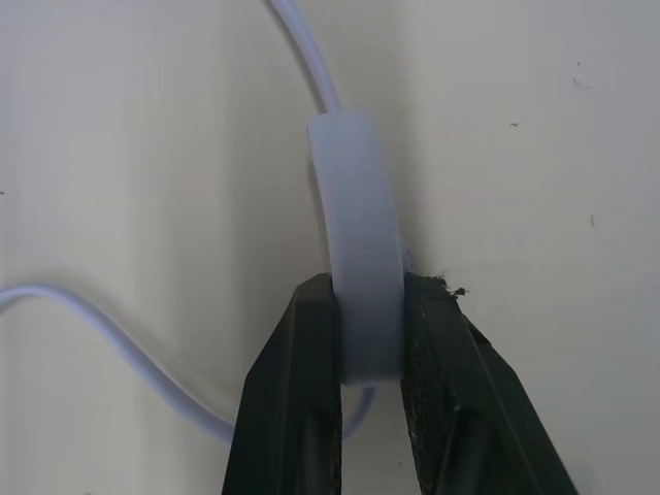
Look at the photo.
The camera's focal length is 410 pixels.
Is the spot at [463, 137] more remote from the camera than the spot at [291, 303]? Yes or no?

Yes.

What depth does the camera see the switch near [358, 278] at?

8.0 centimetres.

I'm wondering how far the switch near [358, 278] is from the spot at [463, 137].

4.9 centimetres.

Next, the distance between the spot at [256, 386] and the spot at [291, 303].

1.6 centimetres.

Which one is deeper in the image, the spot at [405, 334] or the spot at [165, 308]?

The spot at [165, 308].

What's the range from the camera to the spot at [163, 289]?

11.6 centimetres.

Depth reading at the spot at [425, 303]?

7.4 centimetres.

